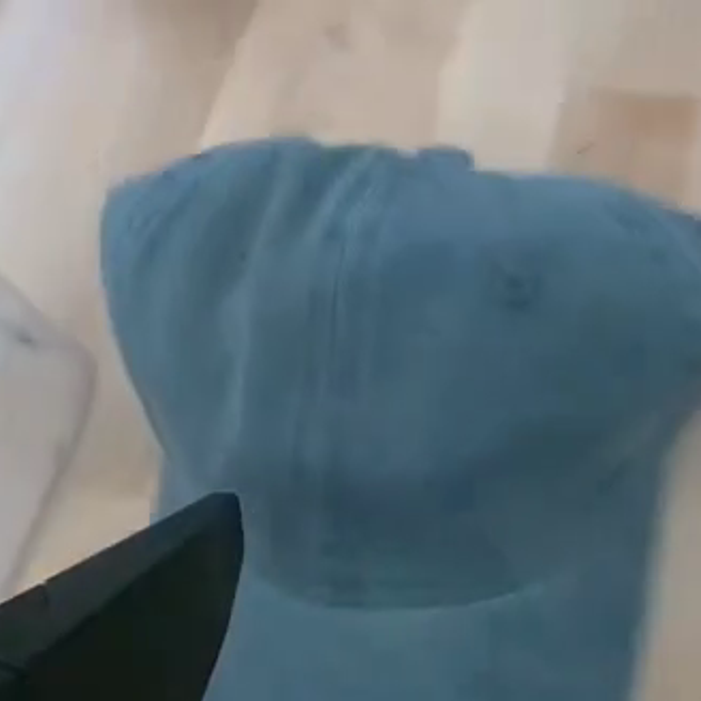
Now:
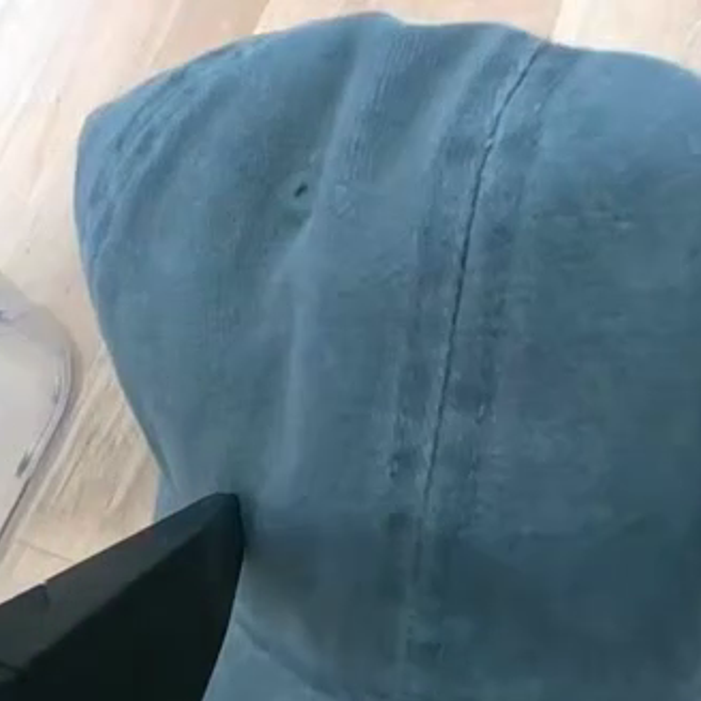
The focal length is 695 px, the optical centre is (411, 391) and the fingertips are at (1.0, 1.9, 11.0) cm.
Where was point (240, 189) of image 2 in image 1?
[206, 253]
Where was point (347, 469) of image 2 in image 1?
[268, 437]
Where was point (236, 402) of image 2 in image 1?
[203, 397]
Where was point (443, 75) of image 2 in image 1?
[330, 185]
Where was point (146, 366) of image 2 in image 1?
[146, 371]
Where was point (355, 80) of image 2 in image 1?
[279, 184]
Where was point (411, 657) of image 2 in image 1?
[319, 556]
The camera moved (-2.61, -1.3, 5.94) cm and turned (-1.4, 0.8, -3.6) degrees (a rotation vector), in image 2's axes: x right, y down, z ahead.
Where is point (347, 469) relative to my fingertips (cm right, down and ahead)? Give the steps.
In image 1: (268, 437)
Lens distortion: small
With the camera's turn undone = (268, 437) rotated by (1.4, -0.8, 3.6) degrees = (256, 411)
Shift in x = 256 − 347 = -91 px
Pixels from centre = 256 − 411 = -155 px
Depth = (focal length × move right − pixels from centre × move ahead) / shift = (695 × (-2.61) − (-155) × 5.94) / (-91) = (-1813.95 − (-920.7)) / (-91) = -893.25 / (-91) = 9.8 cm
Right of the camera = (x − centre x) × depth / focal length = (347 − 411) × 9.8 / 695 = -0.9 cm
Down from the camera = (y − centre y) × depth / focal length = (469 − 391) × 9.8 / 695 = 1.1 cm
From the fingertips = (right, down, depth) − fingertips = (-0.9, 1.1, 9.8) − (1.0, 1.9, 11.0) = (-1.9, -0.8, -1.2) cm
Is that point where the fingertips would close? maybe
